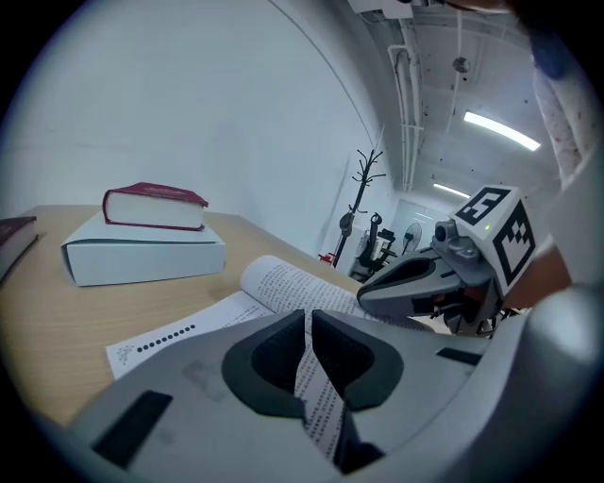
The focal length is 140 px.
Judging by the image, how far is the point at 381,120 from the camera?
171.6 cm

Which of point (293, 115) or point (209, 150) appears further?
point (293, 115)

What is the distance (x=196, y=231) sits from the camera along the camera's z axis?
0.214 metres

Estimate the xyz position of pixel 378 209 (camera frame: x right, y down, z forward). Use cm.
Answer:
(192.8, -83.1, 343.3)

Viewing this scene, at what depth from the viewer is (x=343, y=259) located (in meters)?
1.962

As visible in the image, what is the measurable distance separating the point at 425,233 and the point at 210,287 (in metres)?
5.571

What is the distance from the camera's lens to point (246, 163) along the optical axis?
0.663 m

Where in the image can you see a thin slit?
(309, 317)

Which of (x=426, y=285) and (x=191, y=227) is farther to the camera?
(x=191, y=227)

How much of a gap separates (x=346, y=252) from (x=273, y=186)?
4.668 ft

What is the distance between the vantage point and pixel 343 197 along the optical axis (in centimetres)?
164.2

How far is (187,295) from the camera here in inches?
6.06

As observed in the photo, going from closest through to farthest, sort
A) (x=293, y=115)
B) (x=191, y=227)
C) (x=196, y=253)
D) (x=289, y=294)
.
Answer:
(x=289, y=294)
(x=196, y=253)
(x=191, y=227)
(x=293, y=115)

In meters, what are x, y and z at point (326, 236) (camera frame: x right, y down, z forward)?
(0.253, -0.064, 1.688)

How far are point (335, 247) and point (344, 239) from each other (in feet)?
1.784

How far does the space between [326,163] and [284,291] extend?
1.253m

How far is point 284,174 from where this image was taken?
0.878 m

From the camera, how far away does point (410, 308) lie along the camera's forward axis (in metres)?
0.108
